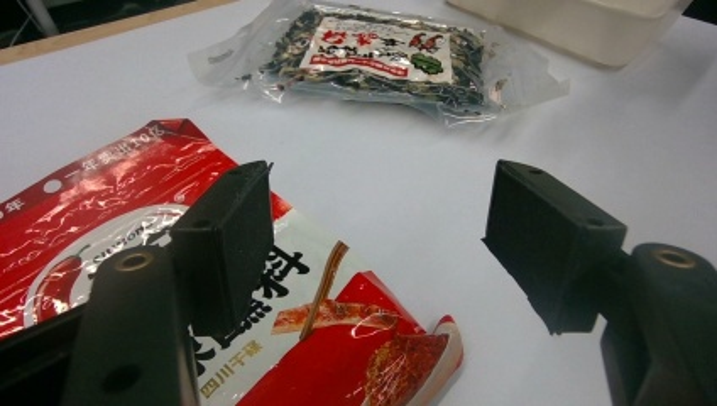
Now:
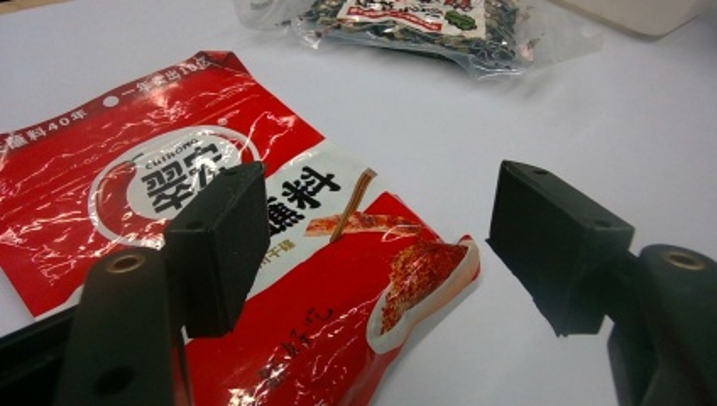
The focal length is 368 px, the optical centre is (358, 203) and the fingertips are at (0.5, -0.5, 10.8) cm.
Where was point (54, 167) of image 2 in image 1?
out of view
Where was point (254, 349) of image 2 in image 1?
out of view
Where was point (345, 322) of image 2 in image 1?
out of view
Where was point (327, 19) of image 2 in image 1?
[289, 69]
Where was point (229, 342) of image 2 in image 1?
out of view
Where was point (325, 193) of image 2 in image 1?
[293, 277]
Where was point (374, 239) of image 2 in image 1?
[347, 333]
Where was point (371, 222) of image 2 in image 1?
[343, 312]
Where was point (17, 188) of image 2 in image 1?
out of view
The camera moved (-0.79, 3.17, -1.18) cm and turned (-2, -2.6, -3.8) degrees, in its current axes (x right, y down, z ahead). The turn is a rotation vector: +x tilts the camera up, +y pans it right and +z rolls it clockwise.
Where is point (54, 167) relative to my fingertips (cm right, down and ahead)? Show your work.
In image 1: out of view, so can't triangulate
Estimated depth ≈ 17.9 cm
Right of the camera = (x - centre x) · depth / focal length = (54 - 358) · 17.9 / 368 = -14.8 cm
Down from the camera = (y - centre y) · depth / focal length = (167 - 203) · 17.9 / 368 = -1.8 cm
Offset = (right, down, depth) - fingertips = (-14.8, -1.8, 17.9) - (0.5, -0.5, 10.8) = (-15.3, -1.3, 7.1) cm
Between the fingers? no
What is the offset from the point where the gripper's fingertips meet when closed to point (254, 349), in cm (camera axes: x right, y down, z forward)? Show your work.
In image 1: out of view, so can't triangulate
Estimated depth ≈ 12.5 cm
Right of the camera = (x - centre x) · depth / focal length = (254 - 358) · 12.5 / 368 = -3.5 cm
Down from the camera = (y - centre y) · depth / focal length = (349 - 203) · 12.5 / 368 = 5.0 cm
Offset = (right, down, depth) - fingertips = (-3.5, 5.0, 12.5) - (0.5, -0.5, 10.8) = (-4.0, 5.5, 1.7) cm
Between the fingers? no
